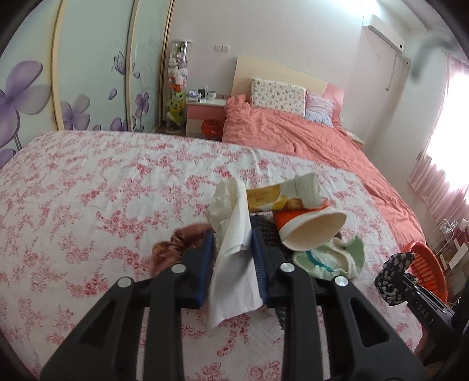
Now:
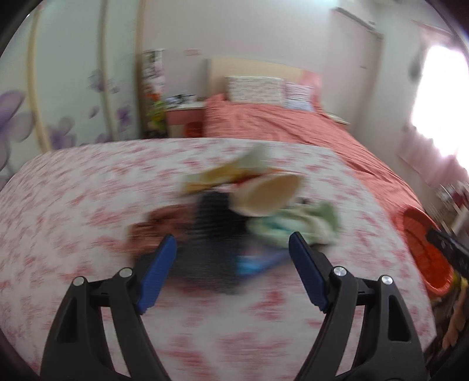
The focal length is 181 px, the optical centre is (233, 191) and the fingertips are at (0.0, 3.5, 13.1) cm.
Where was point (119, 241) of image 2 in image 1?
[140, 257]
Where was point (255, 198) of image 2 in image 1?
[301, 232]
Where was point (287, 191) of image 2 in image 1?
[333, 229]
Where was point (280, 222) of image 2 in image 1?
[316, 255]
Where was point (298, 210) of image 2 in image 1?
[332, 244]
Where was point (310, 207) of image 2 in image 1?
[343, 242]
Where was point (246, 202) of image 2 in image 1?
[294, 237]
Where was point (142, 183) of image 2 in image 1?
[166, 188]
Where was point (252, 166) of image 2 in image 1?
[301, 198]
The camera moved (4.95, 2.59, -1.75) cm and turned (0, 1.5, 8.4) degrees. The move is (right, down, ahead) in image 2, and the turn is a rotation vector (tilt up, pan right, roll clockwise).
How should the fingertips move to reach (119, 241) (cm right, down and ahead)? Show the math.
Same point in image 1: (140, 257)
Lens distortion: significant, but it mostly cancels in the depth
Without the rotation = (140, 257) rotated by (0, -1.5, -8.4) degrees = (145, 271)
Disparity in y = 271 - 241 = 30 px
Pixels from centre = 271 - 191 = 80 px
Depth = (focal length * move down - pixels from centre * move ahead) / disparity = (181 * 2.59 - 80 * (-1.75)) / 30 = (468.79 - (-140)) / 30 = 608.79 / 30 = 20.3 cm
Right of the camera: about -15.4 cm
Down from the camera: about 6.8 cm
From the fingertips = (right, down, depth) - fingertips = (-15.4, 6.8, 20.3) - (0.0, 3.5, 13.1) = (-15.4, 3.3, 7.2) cm
Is that point where the fingertips would close? no
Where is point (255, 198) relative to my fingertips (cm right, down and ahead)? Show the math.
Same point in image 1: (301, 232)
Lens distortion: too large to triangulate
Depth: about 19.6 cm
Right of the camera = (x - centre x) * depth / focal length = (255 - 233) * 19.6 / 181 = 2.4 cm
Down from the camera = (y - centre y) * depth / focal length = (198 - 191) * 19.6 / 181 = 0.8 cm
From the fingertips = (right, down, depth) - fingertips = (2.4, 0.8, 19.6) - (0.0, 3.5, 13.1) = (2.4, -2.7, 6.5) cm
Is that point where the fingertips would close? no
